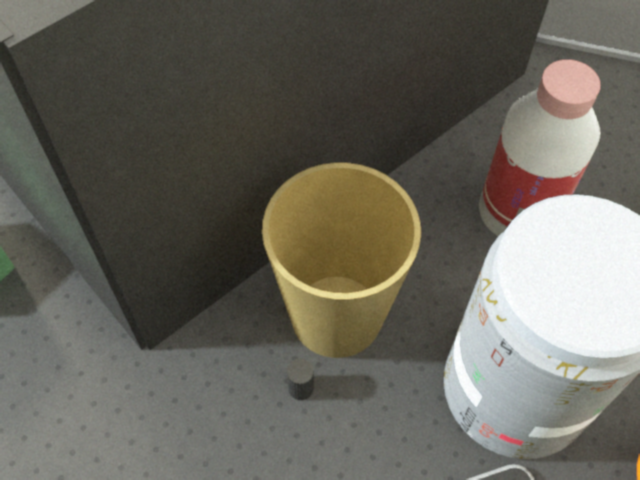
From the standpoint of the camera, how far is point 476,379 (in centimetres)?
40.1

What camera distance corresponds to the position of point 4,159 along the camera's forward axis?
1.501ft

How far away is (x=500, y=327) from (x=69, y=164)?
192mm

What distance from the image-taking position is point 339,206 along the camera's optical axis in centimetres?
45.0

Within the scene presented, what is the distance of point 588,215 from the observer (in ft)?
1.174

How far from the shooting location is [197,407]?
0.468 metres

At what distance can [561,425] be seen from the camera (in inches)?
15.57

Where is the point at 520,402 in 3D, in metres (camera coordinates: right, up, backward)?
(0.094, -0.076, -0.381)

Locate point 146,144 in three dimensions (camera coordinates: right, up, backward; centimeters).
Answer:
(-7.4, 4.1, -34.6)

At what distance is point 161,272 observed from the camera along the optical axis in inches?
16.93

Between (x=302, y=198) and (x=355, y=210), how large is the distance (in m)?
0.034

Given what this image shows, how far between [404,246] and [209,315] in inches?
5.47

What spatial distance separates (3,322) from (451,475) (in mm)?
281

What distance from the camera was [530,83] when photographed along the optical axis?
23.24 inches

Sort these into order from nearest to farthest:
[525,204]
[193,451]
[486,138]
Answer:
[193,451], [525,204], [486,138]

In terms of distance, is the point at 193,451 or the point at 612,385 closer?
the point at 612,385

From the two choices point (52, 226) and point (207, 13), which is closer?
point (207, 13)
